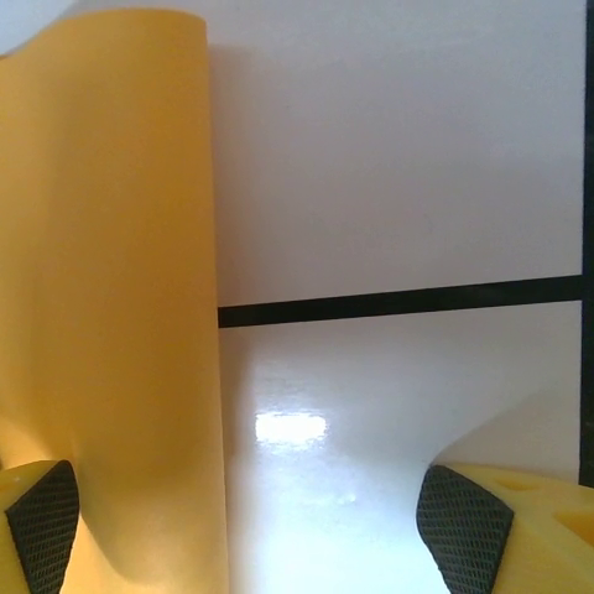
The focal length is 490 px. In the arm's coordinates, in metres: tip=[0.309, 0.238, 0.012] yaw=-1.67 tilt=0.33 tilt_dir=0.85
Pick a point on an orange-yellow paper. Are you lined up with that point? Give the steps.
Orange-yellow paper: at (31, 185)
Spot straight below the gripper: (261, 468)
Gap right in the picture ≈ -0.041 m
Gap up in the picture ≈ 0.056 m
Picture right, in the arm's axes = (cos(yaw), sin(yaw)) = (cos(-1.67), sin(-1.67)) = (-0.099, -0.995)
Picture up, in the arm's axes = (-sin(yaw), cos(yaw)) = (0.995, -0.099)
Move = gap right · picture right + gap up · picture up = -0.041 · (-0.099, -0.995) + 0.056 · (0.995, -0.099) = (0.060, 0.035) m
Target = tip + move = (0.309, 0.238) + (0.060, 0.035) = (0.369, 0.273) m
Length of the move = √(0.060² + 0.035²) = 0.069 m
Lined up (within 0.02 m)? 0.069 ≥ 0.02, so no
